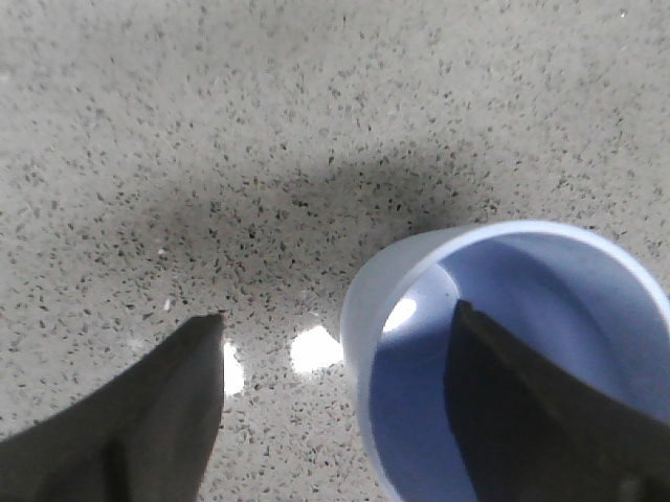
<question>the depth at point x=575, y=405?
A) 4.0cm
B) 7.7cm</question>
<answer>B) 7.7cm</answer>
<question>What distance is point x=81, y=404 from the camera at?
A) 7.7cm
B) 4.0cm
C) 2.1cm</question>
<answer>A) 7.7cm</answer>
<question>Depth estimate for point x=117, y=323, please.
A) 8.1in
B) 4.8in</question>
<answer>A) 8.1in</answer>
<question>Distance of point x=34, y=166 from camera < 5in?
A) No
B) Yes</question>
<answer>A) No</answer>
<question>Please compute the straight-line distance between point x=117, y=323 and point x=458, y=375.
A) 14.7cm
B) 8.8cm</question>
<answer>A) 14.7cm</answer>
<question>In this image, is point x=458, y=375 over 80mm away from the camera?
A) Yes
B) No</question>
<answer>A) Yes</answer>
